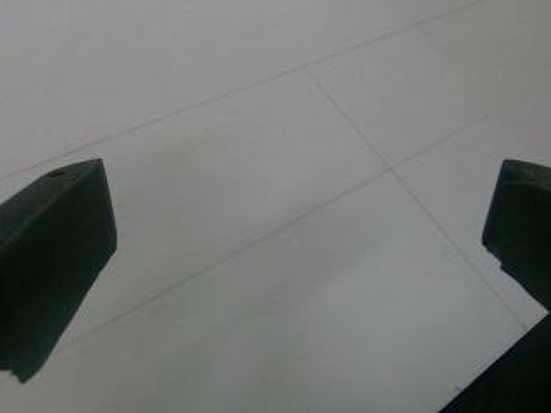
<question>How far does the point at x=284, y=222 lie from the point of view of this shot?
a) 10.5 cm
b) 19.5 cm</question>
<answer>b) 19.5 cm</answer>
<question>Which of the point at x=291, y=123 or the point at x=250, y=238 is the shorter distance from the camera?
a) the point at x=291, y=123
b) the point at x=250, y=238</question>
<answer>b) the point at x=250, y=238</answer>
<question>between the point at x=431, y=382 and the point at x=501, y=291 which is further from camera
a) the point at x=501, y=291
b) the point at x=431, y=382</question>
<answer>a) the point at x=501, y=291</answer>
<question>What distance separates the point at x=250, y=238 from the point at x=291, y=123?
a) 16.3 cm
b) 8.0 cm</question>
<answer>b) 8.0 cm</answer>
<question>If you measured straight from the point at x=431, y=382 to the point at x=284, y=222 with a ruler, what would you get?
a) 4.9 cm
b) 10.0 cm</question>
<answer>b) 10.0 cm</answer>
